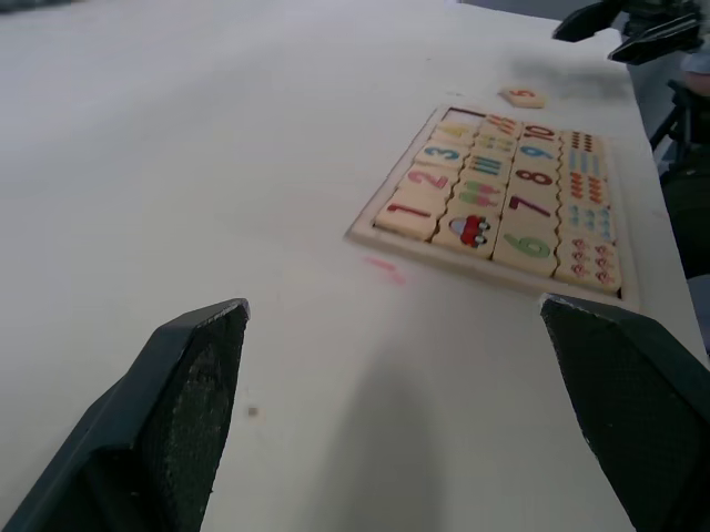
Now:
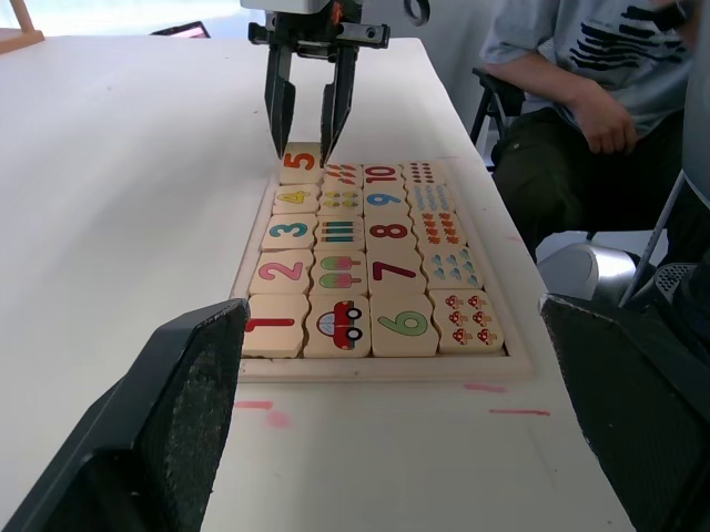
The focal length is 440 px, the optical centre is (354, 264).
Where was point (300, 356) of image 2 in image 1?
[428, 241]
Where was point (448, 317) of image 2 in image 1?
[571, 253]
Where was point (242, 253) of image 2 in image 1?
[397, 160]
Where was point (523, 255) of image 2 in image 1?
[665, 230]
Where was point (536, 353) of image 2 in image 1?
[650, 307]
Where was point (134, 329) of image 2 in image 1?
[300, 187]
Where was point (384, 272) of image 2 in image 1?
[520, 204]
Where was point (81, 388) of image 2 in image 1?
[255, 212]
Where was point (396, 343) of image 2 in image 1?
[516, 256]
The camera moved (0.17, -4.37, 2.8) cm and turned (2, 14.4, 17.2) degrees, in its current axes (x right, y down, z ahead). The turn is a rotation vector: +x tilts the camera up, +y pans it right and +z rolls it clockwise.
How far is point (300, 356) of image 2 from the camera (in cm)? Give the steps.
Match in image 1: (428, 241)
Lens distortion: small
Without the rotation = (428, 241) rotated by (-2, -14.4, -17.2) degrees = (311, 252)
Parallax in y = 252 - 356 = -104 px
Pixels from centre = 252 - 264 = -12 px
Depth = (focal length * move down - pixels from centre * move ahead) / parallax = (440 * (-4.37) - (-12) * 2.8) / (-104) = (-1922.8 - (-33.6)) / (-104) = -1889.2 / (-104) = 18.2 cm
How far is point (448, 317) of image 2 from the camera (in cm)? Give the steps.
Match in image 1: (571, 253)
Lens distortion: small
Without the rotation = (571, 253) rotated by (-2, -14.4, -17.2) degrees = (438, 226)
Parallax in y = 226 - 317 = -91 px
Pixels from centre = 226 - 264 = -38 px
Depth = (focal length * move down - pixels from centre * move ahead) / parallax = (440 * (-4.37) - (-38) * 2.8) / (-91) = (-1922.8 - (-106.4)) / (-91) = -1816.4 / (-91) = 20.0 cm
